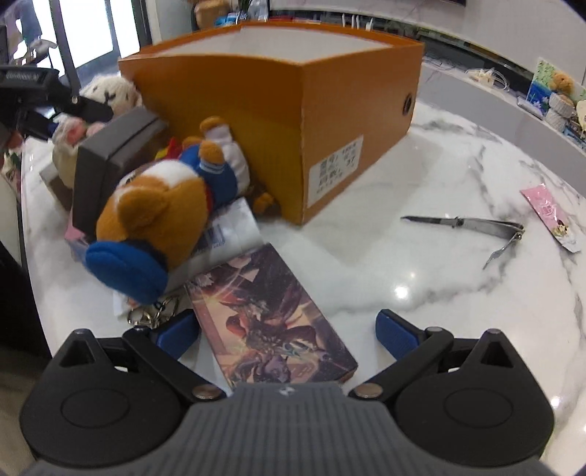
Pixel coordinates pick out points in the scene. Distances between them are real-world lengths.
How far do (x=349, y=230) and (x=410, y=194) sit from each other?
75 millimetres

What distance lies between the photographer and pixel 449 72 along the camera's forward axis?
37.91 inches

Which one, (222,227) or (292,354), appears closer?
(292,354)

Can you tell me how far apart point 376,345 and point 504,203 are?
0.711ft

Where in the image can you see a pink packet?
(549, 216)

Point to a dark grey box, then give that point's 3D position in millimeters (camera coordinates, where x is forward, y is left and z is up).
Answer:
[114,161], at (125, 98, 47)

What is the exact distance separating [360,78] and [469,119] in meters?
1.289

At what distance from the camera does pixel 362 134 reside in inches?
7.76

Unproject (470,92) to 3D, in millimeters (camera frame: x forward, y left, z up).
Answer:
(915, -846, 718)

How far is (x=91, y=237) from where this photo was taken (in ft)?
0.515

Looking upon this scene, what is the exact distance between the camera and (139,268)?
0.111 meters

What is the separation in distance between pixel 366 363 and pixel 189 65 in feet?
0.761

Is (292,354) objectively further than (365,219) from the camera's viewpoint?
No

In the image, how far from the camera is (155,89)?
21.5 centimetres

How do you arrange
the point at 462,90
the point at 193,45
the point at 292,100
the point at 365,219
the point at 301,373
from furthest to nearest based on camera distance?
the point at 462,90, the point at 193,45, the point at 365,219, the point at 292,100, the point at 301,373

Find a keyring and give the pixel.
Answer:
(148,318)

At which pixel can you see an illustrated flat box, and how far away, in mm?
(271, 319), 114 mm

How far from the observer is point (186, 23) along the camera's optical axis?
74.18 inches

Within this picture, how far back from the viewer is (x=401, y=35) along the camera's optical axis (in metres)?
1.127

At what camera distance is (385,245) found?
0.189 m

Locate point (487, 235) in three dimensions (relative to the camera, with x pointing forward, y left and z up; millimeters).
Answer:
(193, -172, 9)
